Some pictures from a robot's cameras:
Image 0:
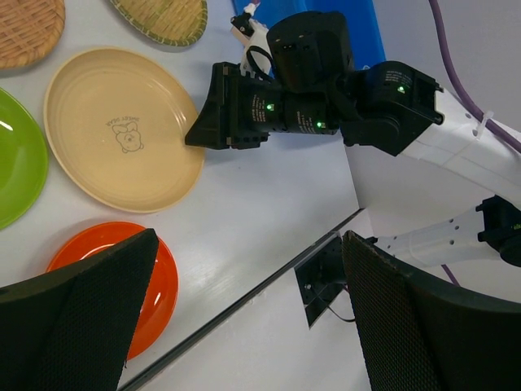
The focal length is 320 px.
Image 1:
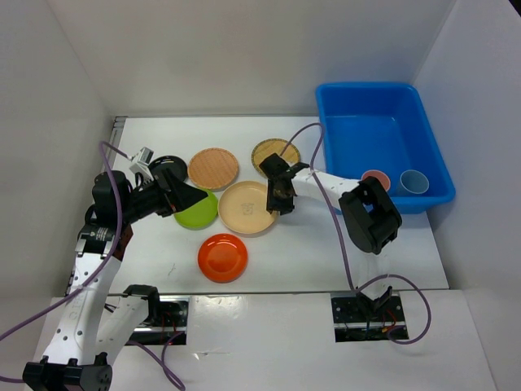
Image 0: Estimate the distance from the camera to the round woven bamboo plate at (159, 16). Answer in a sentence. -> I'd estimate 17.5 inches.
